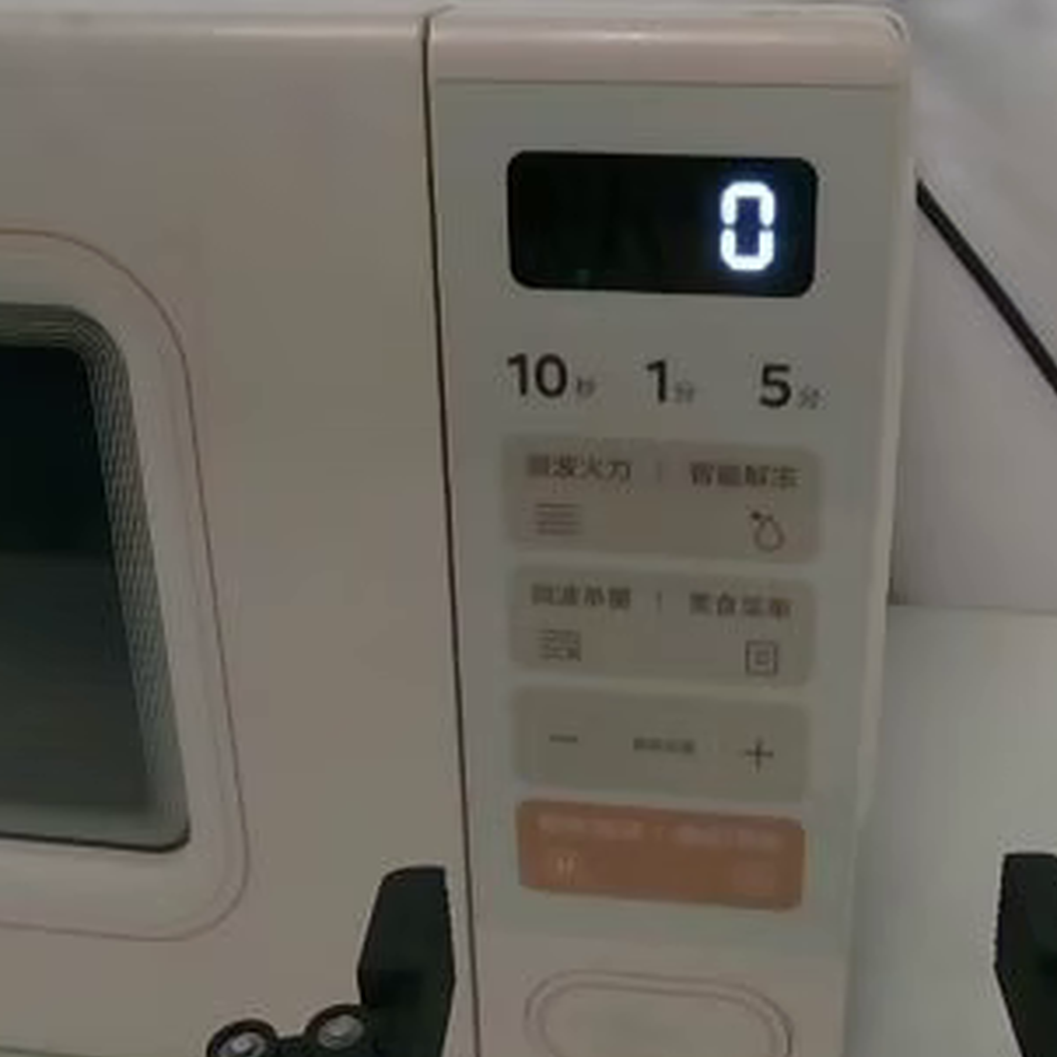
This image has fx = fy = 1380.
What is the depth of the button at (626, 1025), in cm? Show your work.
Real size ≈ 5.5 cm
Opposite edges: (529, 1017), (787, 1039)
Apparent size = √((787 − 529)² + (1039 − 1017)²) = 259 px
Depth = focal length × real size ÷ apparent size = 1380 × 5.5 ÷ 259 = 29.3 cm
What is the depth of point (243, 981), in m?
0.306
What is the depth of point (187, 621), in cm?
27.4
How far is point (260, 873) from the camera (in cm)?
29.4
